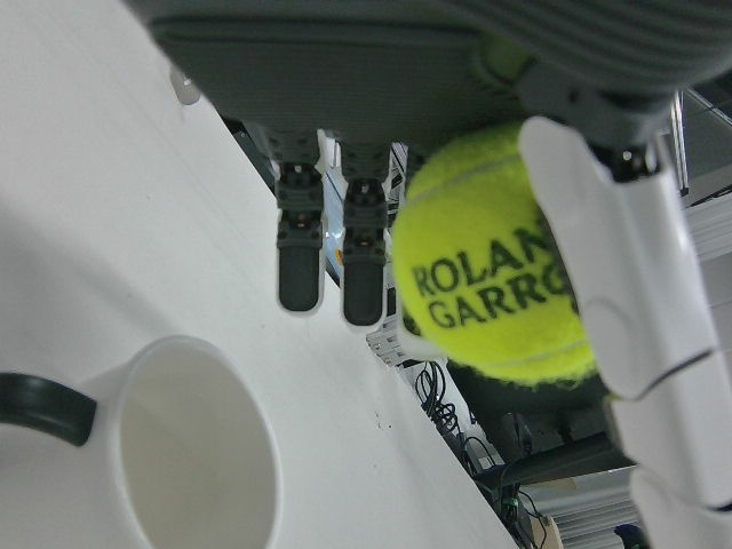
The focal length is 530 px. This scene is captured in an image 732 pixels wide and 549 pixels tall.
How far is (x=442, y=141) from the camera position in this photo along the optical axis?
0.104m

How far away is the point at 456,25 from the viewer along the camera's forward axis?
0.255 ft

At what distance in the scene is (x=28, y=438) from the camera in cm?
18.6

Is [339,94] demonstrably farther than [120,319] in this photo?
No

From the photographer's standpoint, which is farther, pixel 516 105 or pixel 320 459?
pixel 320 459

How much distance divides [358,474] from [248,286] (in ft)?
0.707

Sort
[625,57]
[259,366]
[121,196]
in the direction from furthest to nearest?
[259,366] → [121,196] → [625,57]

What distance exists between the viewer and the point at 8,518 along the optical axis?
18.7cm

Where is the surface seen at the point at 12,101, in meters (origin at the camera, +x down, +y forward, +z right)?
(-0.094, 0.290, -0.196)

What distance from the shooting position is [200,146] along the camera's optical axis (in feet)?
1.528

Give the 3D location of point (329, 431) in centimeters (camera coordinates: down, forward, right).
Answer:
(14.9, 49.3, -3.5)

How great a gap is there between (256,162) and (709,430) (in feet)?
1.983

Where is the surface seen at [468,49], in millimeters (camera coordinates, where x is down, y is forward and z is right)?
(-34, 81, 15)

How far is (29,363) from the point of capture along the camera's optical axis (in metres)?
0.241

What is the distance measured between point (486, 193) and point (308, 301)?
0.397ft

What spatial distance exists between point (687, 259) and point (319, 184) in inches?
5.13

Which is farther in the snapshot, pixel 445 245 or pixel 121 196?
pixel 121 196

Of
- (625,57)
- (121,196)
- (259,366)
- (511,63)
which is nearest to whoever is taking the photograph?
(625,57)

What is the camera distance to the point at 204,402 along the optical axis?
251mm

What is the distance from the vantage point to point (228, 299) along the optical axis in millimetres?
416

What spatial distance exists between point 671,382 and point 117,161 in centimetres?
36.1

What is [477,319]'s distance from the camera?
108mm
